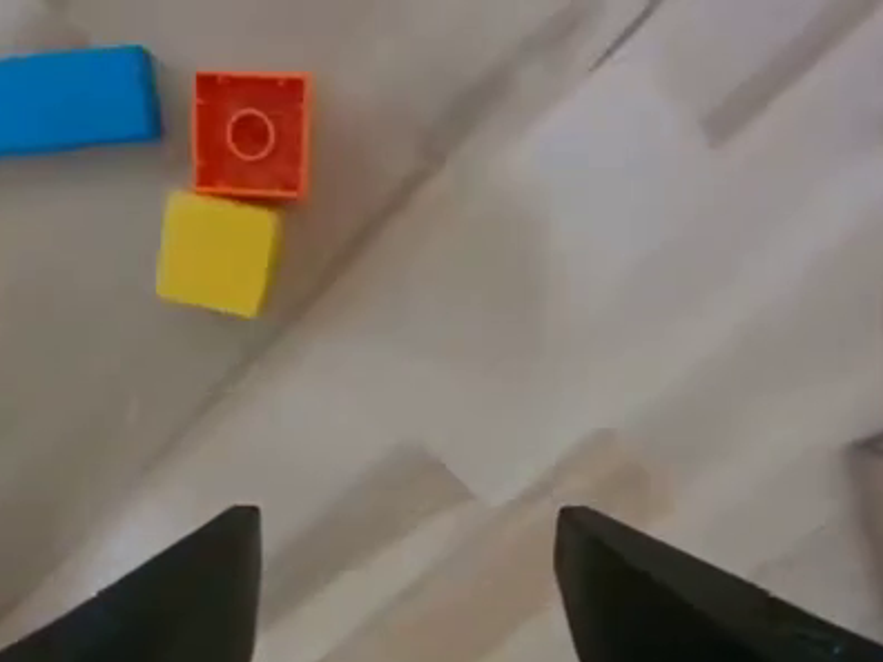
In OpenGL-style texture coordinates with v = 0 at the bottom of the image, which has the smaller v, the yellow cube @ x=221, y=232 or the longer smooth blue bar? The yellow cube
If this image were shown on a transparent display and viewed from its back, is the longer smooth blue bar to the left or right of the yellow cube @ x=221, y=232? Right
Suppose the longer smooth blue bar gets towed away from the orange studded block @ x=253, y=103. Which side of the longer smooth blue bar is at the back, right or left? Right
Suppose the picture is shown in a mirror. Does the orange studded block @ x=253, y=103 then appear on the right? Yes
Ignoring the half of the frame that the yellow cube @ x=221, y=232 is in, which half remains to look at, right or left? Right
